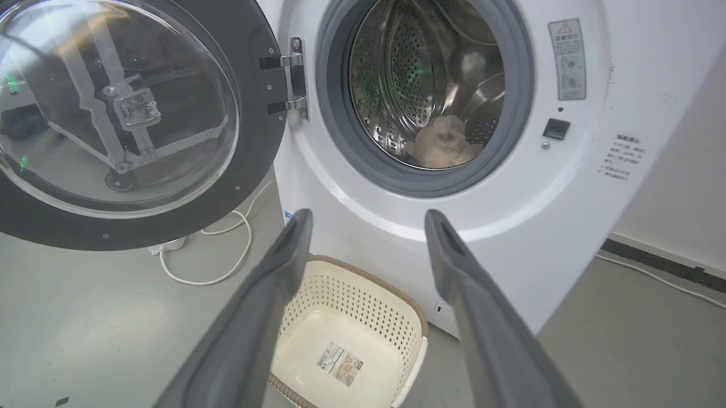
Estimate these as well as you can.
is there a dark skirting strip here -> Yes
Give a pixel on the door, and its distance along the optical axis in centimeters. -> (136, 113), 32.6 cm
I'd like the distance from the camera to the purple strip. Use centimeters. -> Not found
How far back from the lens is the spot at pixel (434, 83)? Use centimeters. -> 73.4 cm
